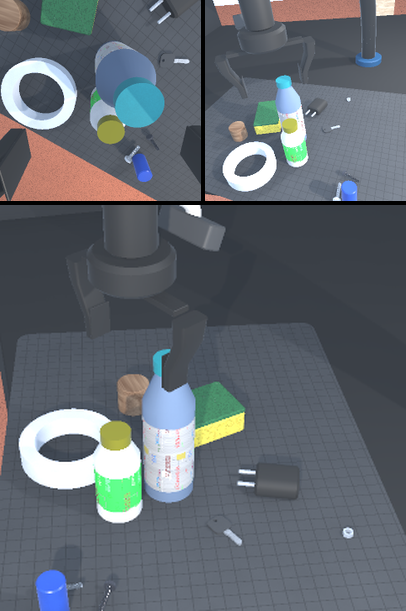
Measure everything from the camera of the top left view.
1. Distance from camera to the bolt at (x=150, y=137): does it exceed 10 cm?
Yes
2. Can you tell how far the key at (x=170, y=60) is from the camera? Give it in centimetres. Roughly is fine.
26 cm
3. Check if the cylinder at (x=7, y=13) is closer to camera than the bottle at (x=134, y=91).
No
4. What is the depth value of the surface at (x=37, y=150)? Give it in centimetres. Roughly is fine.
110 cm
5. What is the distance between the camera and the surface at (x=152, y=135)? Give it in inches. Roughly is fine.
12 in
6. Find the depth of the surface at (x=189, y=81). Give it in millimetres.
279 mm
